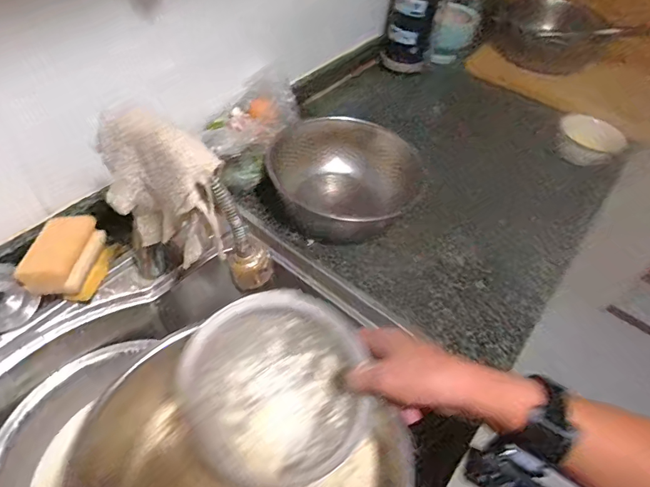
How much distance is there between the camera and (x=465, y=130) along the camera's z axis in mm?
1071

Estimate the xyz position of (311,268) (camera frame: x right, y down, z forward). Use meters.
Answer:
(-0.021, 0.037, 0.658)

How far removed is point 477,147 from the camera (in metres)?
1.065

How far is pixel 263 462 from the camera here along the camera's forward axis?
0.405 metres

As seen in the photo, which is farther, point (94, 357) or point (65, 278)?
point (94, 357)

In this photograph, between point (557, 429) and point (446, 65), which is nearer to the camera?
point (557, 429)

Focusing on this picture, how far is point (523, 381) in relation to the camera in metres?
0.365

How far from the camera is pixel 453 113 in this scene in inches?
41.89

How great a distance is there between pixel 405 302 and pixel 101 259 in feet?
1.368

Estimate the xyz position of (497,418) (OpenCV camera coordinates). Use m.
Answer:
(0.133, 0.136, 0.360)

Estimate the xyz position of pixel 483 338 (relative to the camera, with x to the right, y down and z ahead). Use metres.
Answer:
(0.211, 0.128, 0.622)

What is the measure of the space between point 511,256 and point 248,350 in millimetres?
462

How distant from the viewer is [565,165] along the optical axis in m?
0.916

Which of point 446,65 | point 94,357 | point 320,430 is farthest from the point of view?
point 446,65

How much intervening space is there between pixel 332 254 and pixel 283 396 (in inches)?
10.59

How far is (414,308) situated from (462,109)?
1.974 feet

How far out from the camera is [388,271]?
68.1cm

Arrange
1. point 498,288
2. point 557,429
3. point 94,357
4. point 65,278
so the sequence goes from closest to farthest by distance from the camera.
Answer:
1. point 557,429
2. point 65,278
3. point 94,357
4. point 498,288

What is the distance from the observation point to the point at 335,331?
44.0 centimetres

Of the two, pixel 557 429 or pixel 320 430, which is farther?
pixel 320 430

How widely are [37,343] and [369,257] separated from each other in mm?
466

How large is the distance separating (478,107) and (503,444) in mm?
834

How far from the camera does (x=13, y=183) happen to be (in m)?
0.547
